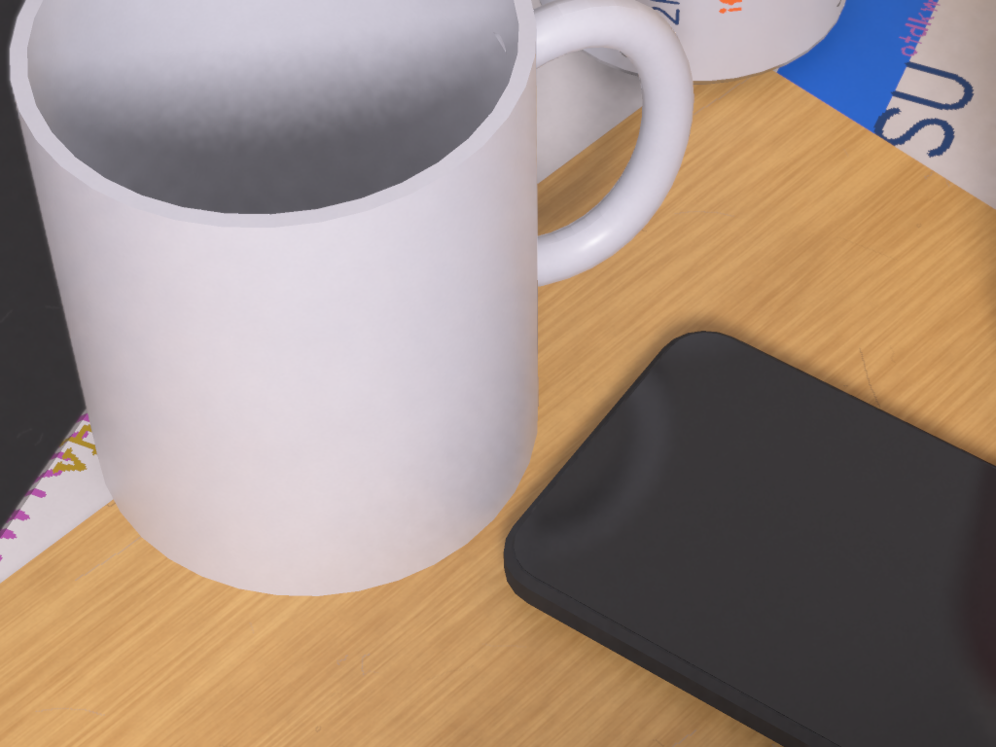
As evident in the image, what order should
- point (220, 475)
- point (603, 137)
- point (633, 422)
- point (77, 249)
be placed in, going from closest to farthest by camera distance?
point (77, 249) → point (220, 475) → point (633, 422) → point (603, 137)

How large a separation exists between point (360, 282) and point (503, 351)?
51 mm

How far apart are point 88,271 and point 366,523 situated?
0.243 ft

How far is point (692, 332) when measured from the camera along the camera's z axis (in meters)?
0.509

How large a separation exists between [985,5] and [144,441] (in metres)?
0.243

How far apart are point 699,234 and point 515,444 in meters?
0.081

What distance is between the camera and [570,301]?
51.5 centimetres

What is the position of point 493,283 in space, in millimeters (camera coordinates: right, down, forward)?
(-1, -16, 428)

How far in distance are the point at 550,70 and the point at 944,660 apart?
0.183 metres

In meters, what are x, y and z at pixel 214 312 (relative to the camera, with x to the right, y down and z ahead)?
(-0.047, -0.010, 0.406)

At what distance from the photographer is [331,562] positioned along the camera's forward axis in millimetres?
460

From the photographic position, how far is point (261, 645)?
0.461 m

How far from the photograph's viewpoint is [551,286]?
51.8 centimetres

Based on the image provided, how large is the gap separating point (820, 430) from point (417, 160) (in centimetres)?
9.8

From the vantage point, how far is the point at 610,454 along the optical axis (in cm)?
47.8

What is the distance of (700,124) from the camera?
1.801 ft

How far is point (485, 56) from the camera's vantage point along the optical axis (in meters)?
0.451

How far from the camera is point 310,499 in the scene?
0.444 m

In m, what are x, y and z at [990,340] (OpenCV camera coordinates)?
(0.103, -0.007, 0.506)

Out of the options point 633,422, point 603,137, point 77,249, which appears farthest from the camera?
point 603,137

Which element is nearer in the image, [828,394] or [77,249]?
[77,249]
